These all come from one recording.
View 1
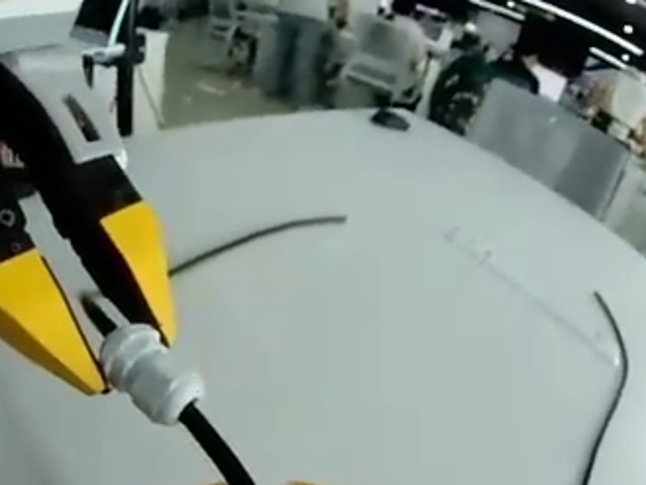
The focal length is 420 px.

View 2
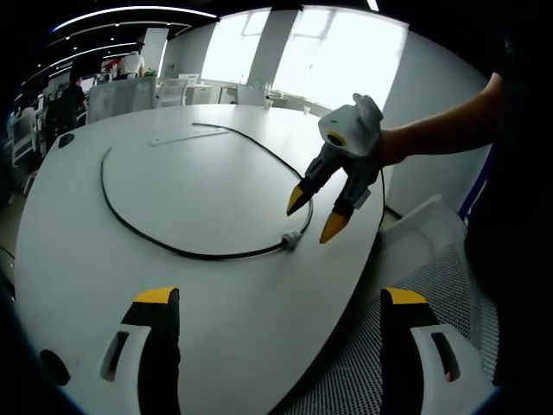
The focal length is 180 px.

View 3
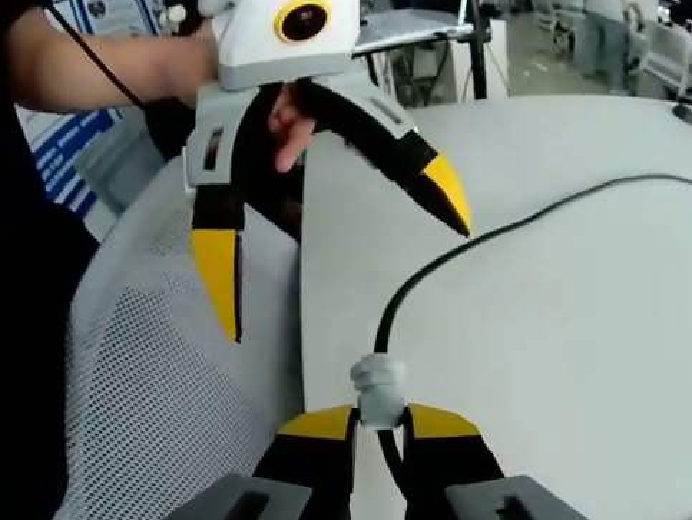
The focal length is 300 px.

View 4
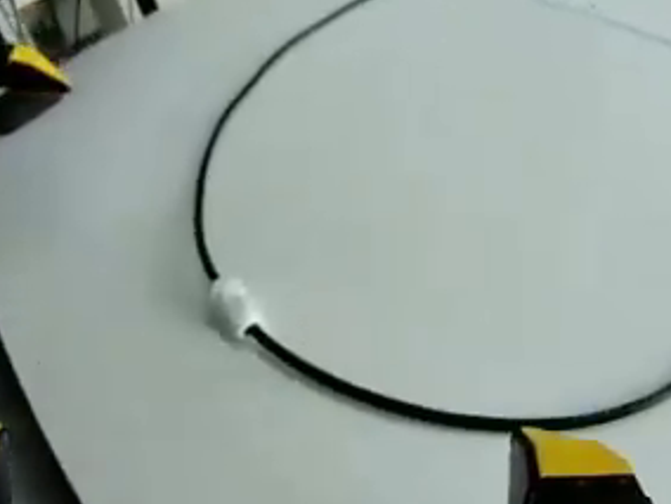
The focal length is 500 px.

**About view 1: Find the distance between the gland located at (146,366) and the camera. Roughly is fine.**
4 inches

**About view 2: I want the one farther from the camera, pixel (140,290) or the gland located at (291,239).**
The gland located at (291,239)

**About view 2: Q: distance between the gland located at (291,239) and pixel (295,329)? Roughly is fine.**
5 inches

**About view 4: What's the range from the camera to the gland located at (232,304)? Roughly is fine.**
10 inches

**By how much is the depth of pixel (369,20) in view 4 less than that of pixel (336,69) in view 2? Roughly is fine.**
62 inches

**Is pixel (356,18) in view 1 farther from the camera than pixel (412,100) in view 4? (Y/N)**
Y

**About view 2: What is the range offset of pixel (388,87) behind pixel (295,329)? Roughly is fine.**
61 inches

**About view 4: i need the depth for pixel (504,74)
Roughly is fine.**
15 inches

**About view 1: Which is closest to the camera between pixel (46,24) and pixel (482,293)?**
Pixel (46,24)

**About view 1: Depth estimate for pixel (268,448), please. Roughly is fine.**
10 inches

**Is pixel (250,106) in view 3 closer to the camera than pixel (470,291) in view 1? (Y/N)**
Y

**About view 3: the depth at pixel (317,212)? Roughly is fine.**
14 inches

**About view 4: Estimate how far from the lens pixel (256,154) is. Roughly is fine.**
14 inches

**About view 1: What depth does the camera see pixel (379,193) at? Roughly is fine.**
25 inches

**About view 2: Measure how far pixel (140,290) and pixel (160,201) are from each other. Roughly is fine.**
6 inches

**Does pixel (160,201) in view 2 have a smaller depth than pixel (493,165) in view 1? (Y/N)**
Y

